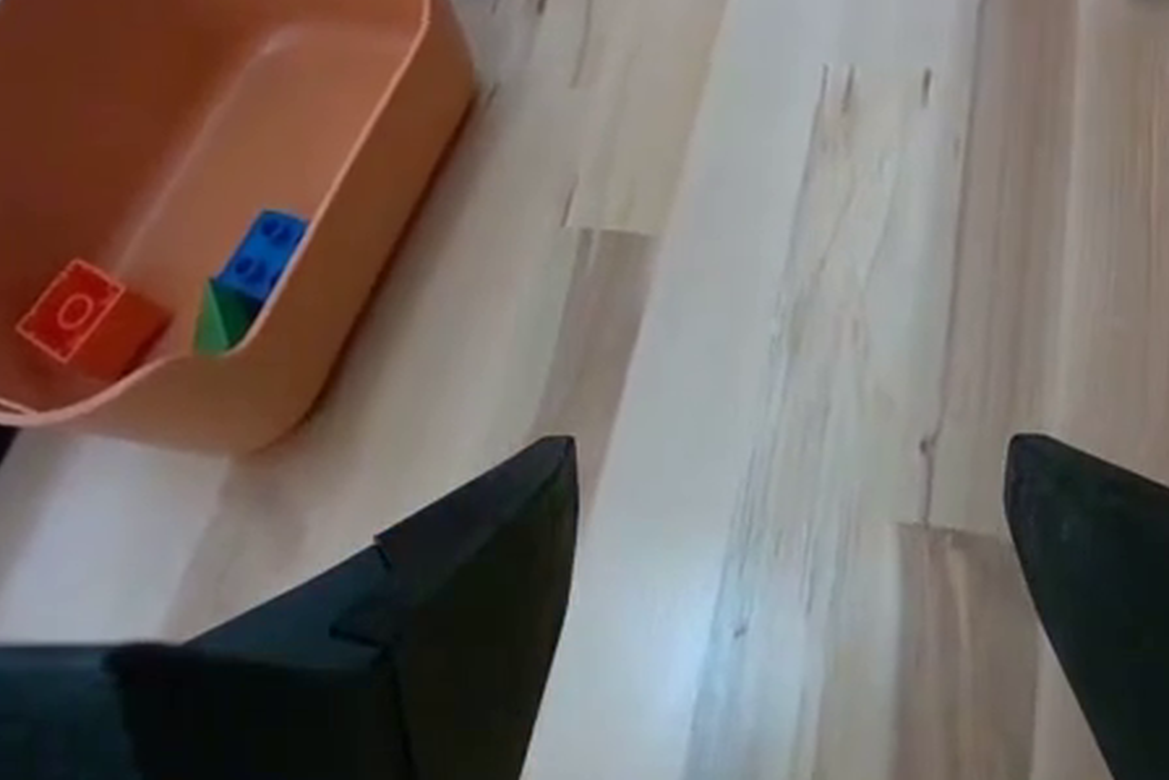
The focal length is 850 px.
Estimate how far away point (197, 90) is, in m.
0.347
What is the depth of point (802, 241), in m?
0.284
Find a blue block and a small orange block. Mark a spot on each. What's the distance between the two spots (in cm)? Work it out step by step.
Blue block: pixel (267, 249), depth ≈ 29.5 cm
Small orange block: pixel (92, 324), depth ≈ 29.6 cm
Difference across the image ≈ 6.8 cm
Depth difference = 29.6 - 29.5 = 0.1 cm
Total distance = √(difference across the image² + depth difference²) = √(6.8² + 0.1²) = 6.8 cm
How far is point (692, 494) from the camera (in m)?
0.255
